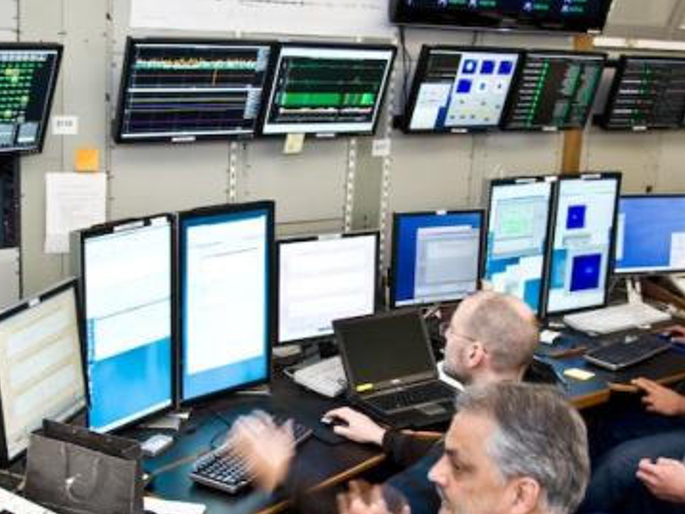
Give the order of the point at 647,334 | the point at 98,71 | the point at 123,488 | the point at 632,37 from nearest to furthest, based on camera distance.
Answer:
the point at 123,488 → the point at 98,71 → the point at 647,334 → the point at 632,37

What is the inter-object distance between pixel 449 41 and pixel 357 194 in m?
0.75

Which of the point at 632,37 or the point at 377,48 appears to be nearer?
the point at 377,48

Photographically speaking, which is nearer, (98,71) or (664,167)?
(98,71)

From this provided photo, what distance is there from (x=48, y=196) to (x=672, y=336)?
7.44 feet

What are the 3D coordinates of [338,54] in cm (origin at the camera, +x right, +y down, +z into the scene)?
(-1, -70, 371)

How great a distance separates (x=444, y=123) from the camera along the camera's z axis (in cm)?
420

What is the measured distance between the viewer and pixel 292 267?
3243mm

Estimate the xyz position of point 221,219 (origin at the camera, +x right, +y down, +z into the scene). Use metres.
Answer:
(-0.32, -0.10, 2.83)

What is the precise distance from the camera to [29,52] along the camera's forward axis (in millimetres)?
2922

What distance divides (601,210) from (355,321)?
150 cm

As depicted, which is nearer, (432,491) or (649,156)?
(432,491)

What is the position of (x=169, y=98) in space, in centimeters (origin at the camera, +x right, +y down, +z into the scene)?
(-54, -49, 333)

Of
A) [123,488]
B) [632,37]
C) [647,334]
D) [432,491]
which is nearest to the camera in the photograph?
[123,488]

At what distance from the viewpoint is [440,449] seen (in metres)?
2.51

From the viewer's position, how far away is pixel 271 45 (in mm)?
3475

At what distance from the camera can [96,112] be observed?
3.29m

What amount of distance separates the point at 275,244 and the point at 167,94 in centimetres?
64

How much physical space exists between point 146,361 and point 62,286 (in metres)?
0.38

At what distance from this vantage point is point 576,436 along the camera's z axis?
173 centimetres

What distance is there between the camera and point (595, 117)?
4.87 metres

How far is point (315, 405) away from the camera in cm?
301

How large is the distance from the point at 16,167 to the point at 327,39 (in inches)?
48.9
